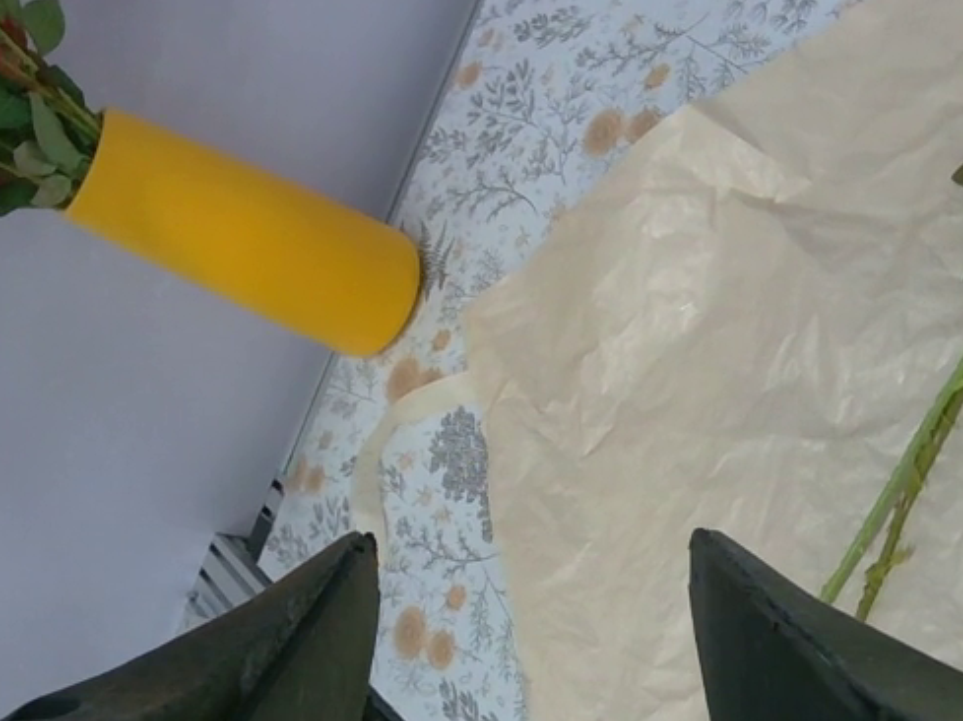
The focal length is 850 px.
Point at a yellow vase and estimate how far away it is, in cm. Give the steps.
Location: (249, 233)
Endpoints: (94, 162), (411, 311)
Span in pixels = √((411 − 94)² + (311 − 162)²) = 350 px
Real span ≈ 26.8 cm
Depth = focal length × real span ÷ span in pixels = 850 × 26.8 ÷ 350 = 65.1 cm
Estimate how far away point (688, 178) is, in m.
0.532
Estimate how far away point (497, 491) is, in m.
0.606
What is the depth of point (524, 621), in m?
0.559
